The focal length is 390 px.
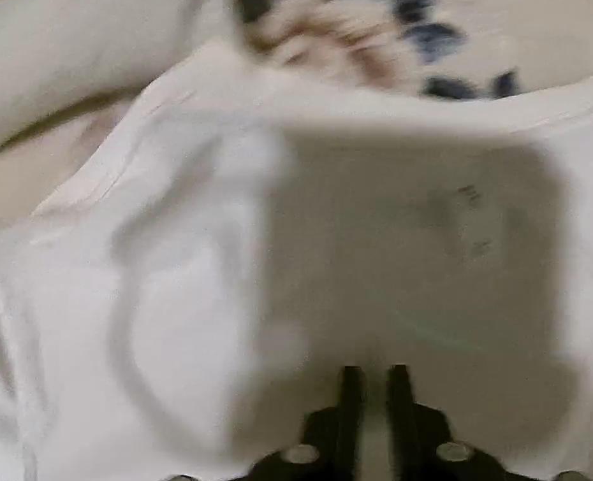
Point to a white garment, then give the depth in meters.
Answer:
[124,325], 0.144 meters

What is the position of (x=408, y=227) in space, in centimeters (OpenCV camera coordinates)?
(4.2, -0.5, 14.3)

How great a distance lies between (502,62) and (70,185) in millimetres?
196

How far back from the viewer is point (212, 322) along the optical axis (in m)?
0.141

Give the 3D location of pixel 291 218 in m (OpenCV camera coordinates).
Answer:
(-0.002, -0.008, 0.149)

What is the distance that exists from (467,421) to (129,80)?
0.634 feet

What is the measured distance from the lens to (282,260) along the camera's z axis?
0.475 feet

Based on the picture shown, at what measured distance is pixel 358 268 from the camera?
0.461 feet

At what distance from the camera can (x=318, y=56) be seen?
0.146m

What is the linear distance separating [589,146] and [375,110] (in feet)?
0.325

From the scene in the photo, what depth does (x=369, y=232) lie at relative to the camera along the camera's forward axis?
5.68 inches

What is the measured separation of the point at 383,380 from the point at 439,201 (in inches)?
2.80

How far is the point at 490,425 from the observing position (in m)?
0.117

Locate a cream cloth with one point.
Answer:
(66, 7)

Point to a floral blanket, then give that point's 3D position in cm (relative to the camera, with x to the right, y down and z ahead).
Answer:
[398,0], at (4.1, -11.2, 15.2)

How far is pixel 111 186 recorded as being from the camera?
0.498 ft

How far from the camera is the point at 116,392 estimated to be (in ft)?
0.451
